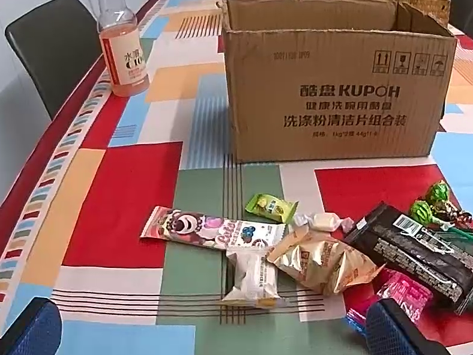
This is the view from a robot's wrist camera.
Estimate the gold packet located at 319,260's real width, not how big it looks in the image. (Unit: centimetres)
4.2 cm.

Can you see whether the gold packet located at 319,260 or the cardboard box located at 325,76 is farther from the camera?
The cardboard box.

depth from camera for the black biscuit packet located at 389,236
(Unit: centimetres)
28.4 cm.

